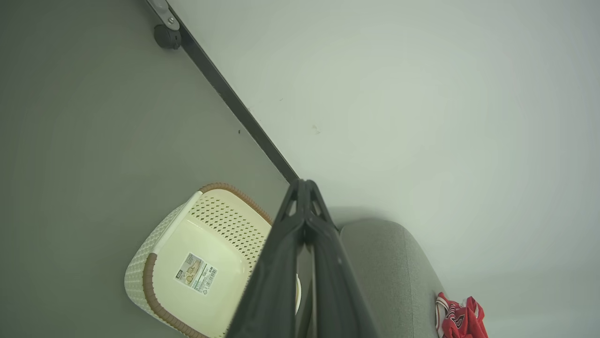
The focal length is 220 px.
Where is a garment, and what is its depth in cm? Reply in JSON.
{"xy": [459, 317], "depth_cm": 55.5}
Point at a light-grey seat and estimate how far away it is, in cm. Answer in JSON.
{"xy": [396, 277], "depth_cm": 60.0}
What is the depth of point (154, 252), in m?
0.275
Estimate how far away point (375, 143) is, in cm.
65.9
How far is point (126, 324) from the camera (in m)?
0.346
